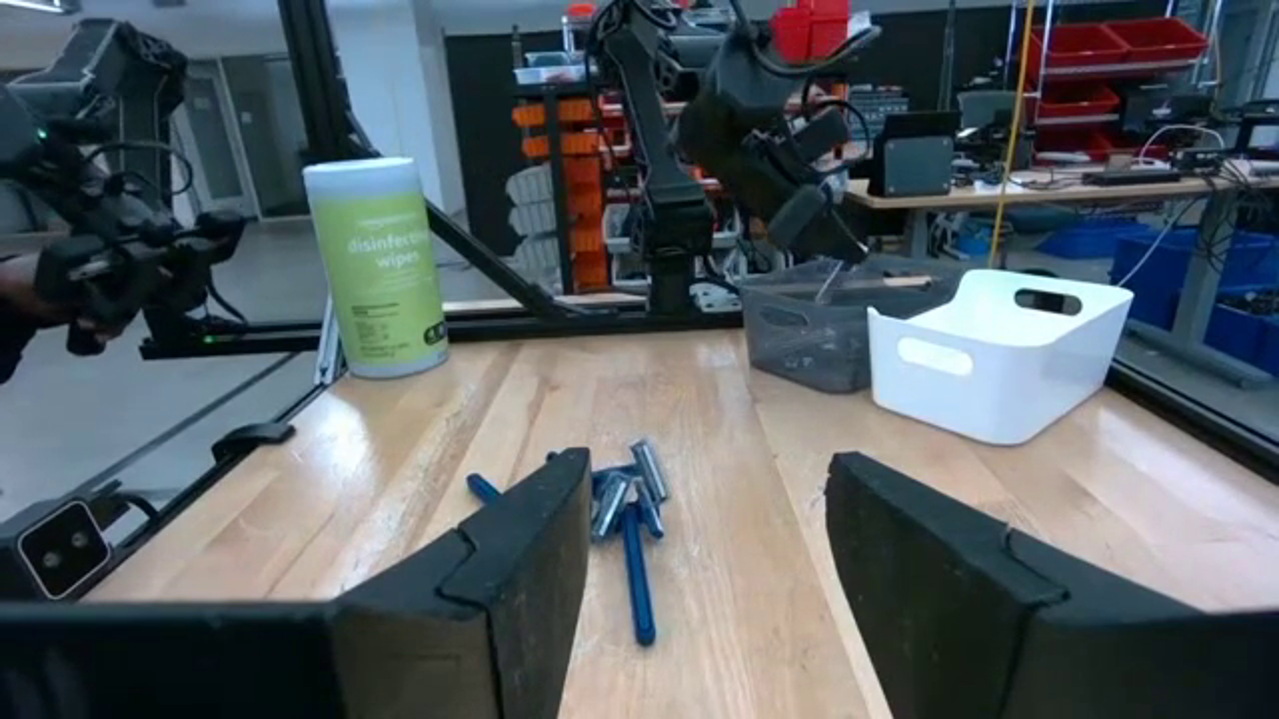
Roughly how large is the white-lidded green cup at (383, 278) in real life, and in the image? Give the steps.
Physical size ~ 20.9 cm
Edges: (357, 160), (405, 374)
Apparent size = sqrt((405 - 357)**2 + (374 - 160)**2) = 219 px
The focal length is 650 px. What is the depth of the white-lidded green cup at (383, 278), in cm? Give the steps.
Distance from the camera = focal length * physical size / apparent size = 650 * 20.9 / 219 = 62.0 cm
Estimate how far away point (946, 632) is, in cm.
6.9
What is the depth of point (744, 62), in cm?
50.8
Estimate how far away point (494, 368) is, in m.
0.683
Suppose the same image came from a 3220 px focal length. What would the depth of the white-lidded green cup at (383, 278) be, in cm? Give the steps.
Distance from the camera = focal length * physical size / apparent size = 3220 * 20.9 / 219 = 307.3 cm
